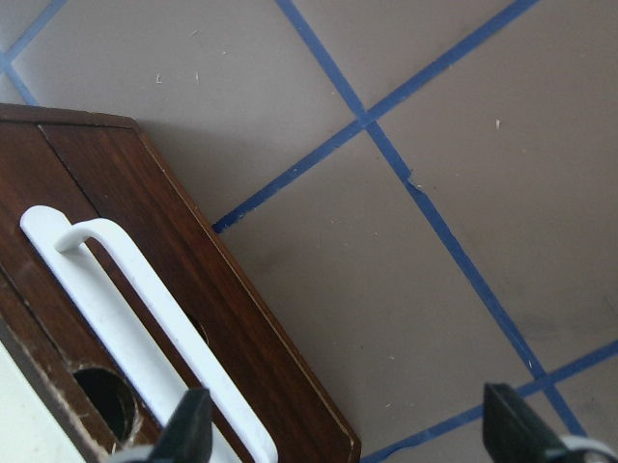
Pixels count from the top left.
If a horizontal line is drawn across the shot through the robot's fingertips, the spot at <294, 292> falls above it.
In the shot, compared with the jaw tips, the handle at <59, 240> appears higher.
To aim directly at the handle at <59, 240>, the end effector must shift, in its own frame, up.
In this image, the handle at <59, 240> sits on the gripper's left.
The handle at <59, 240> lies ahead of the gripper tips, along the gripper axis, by 2.6 inches.
